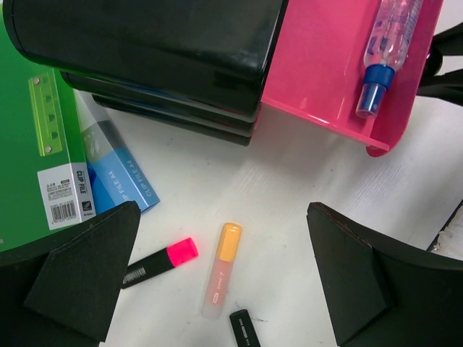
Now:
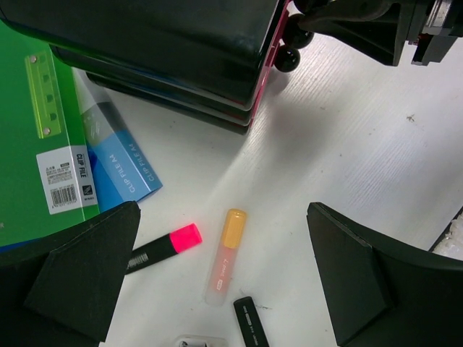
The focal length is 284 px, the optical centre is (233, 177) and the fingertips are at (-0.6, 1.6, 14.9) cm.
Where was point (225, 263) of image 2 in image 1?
[221, 276]
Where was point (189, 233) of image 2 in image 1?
[185, 247]
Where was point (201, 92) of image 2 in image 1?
[203, 106]
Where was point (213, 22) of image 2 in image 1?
[217, 42]
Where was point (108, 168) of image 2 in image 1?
[106, 184]
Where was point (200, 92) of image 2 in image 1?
[203, 106]
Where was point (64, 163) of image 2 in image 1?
[64, 180]
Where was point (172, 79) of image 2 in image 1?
[170, 94]
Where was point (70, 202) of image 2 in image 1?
[70, 218]
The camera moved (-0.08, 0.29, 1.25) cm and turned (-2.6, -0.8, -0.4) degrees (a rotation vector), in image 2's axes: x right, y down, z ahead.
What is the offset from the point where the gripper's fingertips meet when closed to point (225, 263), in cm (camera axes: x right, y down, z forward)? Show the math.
Same point in image 1: (221, 276)
Lens distortion: small
Without the rotation = (221, 276) rotated by (2.6, 0.8, 0.4) degrees = (224, 262)
Shift in x = 224 − 225 = -1 px, too small to triangulate
Depth by eye ≈ 33.6 cm
Right of the camera = (x − centre x) × depth ÷ focal length = (225 − 233) × 33.6 ÷ 284 = -0.9 cm
Down from the camera = (y − centre y) × depth ÷ focal length = (263 − 177) × 33.6 ÷ 284 = 10.2 cm
From the fingertips = (right, down, depth) − fingertips = (-0.9, 10.2, 33.6) − (-0.6, 1.6, 14.9) = (-0.3, 8.6, 18.7) cm
Between the fingers? no
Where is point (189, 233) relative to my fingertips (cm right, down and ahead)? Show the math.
Same point in image 1: (185, 247)
Lens distortion: small
Without the rotation = (185, 247) rotated by (2.6, 0.8, 0.4) degrees = (189, 233)
Shift in x = 189 − 189 = 0 px, too small to triangulate
Depth by eye ≈ 33.6 cm
Right of the camera = (x − centre x) × depth ÷ focal length = (189 − 233) × 33.6 ÷ 284 = -5.2 cm
Down from the camera = (y − centre y) × depth ÷ focal length = (233 − 177) × 33.6 ÷ 284 = 6.6 cm
From the fingertips = (right, down, depth) − fingertips = (-5.2, 6.6, 33.6) − (-0.6, 1.6, 14.9) = (-4.6, 5.0, 18.7) cm
Between the fingers? no
